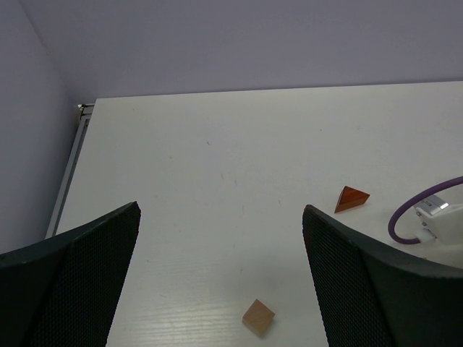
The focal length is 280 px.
**Which direction, right or left as seen by the camera, moves the reddish-brown triangular block located at x=351, y=198 horizontally farther from the tan cube located at x=257, y=317?
[A] right [B] left**
[A]

**Suppose each object is pasted where the other one was. Is the reddish-brown triangular block located at x=351, y=198 now to the left or right of the tan cube located at x=257, y=317?
[A] right [B] left**
[B]

**Scanning this photo from bottom to top, which do you reach first, the tan cube located at x=257, y=317 or the reddish-brown triangular block located at x=351, y=198?
[A] the reddish-brown triangular block [B] the tan cube**
[B]

**If the robot collected items in top-down order as shown in the photo, which of the reddish-brown triangular block located at x=351, y=198 or the tan cube located at x=257, y=317 would be collected later?
[A] the reddish-brown triangular block [B] the tan cube**
[B]

